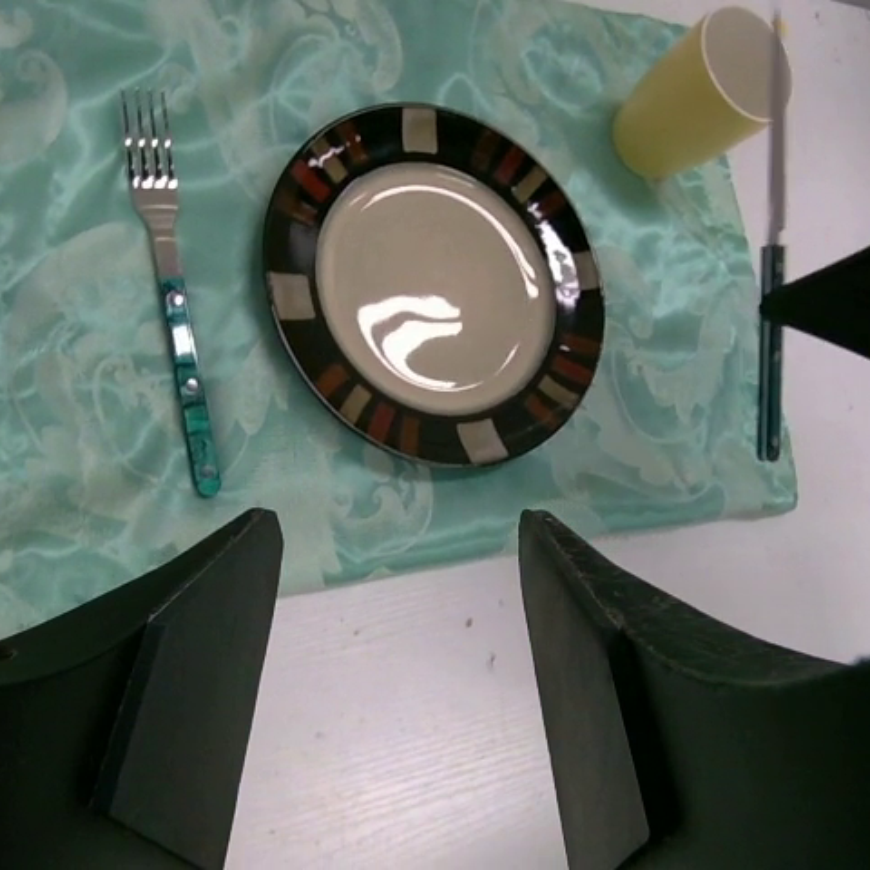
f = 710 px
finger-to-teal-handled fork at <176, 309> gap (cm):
26.7
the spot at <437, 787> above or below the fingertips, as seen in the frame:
below
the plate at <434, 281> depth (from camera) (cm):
43.4
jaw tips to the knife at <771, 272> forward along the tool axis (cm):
22.1
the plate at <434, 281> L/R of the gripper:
right
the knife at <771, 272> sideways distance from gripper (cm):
right 18.9
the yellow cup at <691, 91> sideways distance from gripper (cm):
right 17.6
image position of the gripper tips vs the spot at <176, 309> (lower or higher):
lower
